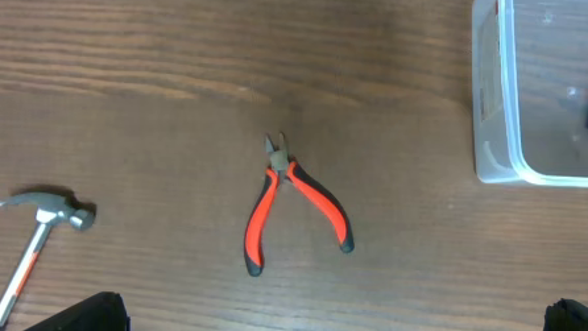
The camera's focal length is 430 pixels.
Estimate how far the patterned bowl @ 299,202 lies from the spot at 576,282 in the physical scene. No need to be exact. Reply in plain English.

I can't see the patterned bowl here.

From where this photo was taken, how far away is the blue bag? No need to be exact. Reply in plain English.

The camera can't see the blue bag from here.

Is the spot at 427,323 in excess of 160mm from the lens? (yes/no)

yes

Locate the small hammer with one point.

34,253

